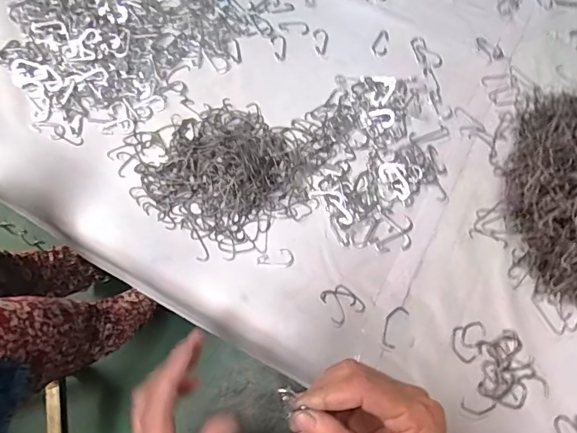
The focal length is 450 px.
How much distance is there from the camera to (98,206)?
0.45m

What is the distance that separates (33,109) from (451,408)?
0.52 metres

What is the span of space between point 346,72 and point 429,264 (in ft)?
0.78

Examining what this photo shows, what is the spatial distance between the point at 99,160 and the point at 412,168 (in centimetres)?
33.0

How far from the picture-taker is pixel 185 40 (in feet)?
1.71

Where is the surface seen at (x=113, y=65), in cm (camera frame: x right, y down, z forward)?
(-19.7, -17.0, 50.5)

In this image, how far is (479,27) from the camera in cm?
52.8

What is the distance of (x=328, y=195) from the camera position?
463 millimetres

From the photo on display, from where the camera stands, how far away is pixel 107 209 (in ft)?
1.48

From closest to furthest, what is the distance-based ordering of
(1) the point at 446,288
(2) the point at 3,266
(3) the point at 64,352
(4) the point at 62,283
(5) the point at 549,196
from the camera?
1. (5) the point at 549,196
2. (1) the point at 446,288
3. (3) the point at 64,352
4. (2) the point at 3,266
5. (4) the point at 62,283

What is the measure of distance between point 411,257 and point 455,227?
5.8 centimetres

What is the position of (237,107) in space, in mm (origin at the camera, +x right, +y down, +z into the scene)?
(-56, -121, 498)

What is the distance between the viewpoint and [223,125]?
19.22 inches

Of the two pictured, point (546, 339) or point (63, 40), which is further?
point (63, 40)

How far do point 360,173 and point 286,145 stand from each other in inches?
3.38

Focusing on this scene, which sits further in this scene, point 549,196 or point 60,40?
point 60,40

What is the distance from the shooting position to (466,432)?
399 millimetres

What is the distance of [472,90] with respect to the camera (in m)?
0.51

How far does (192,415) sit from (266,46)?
3.026 feet

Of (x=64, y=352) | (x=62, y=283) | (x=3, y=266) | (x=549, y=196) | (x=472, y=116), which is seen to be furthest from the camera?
(x=62, y=283)

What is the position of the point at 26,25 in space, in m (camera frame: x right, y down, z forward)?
(-0.301, -0.220, 0.519)

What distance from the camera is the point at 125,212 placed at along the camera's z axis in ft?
1.48
